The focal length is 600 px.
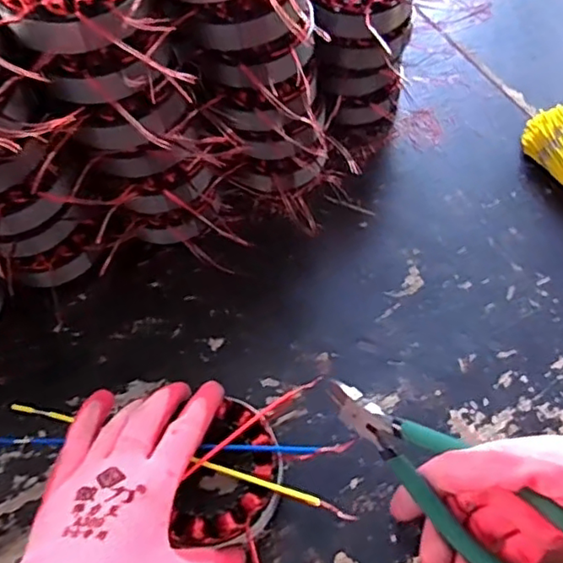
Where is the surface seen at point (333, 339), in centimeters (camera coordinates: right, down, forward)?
(4.0, 4.2, 45.1)

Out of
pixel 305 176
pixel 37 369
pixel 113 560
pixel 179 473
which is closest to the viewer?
pixel 113 560

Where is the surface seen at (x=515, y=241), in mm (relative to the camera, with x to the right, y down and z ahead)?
(191, -34, 483)

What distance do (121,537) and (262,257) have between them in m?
0.244

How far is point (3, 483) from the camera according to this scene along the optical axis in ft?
1.352

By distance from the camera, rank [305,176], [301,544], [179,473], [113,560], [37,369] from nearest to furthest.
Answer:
[113,560], [179,473], [301,544], [37,369], [305,176]

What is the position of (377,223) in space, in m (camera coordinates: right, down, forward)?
(0.081, -0.051, 0.499)

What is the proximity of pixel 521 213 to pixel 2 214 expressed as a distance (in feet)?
1.303

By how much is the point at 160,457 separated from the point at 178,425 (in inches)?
0.99

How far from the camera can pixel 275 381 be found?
17.20 inches

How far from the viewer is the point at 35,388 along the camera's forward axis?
437 mm

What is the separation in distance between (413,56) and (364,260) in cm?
23.8

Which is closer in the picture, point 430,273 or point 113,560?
point 113,560

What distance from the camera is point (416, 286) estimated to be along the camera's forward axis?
46.8cm

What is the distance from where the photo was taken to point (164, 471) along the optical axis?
1.085 ft

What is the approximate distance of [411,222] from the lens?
49.5 cm

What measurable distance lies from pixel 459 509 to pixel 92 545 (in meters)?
0.209

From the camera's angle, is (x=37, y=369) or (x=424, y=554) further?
(x=37, y=369)

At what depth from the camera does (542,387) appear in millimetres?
424

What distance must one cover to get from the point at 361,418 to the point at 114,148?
234mm

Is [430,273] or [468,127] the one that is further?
[468,127]

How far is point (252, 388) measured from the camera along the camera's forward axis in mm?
435

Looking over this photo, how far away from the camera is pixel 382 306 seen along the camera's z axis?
0.462m
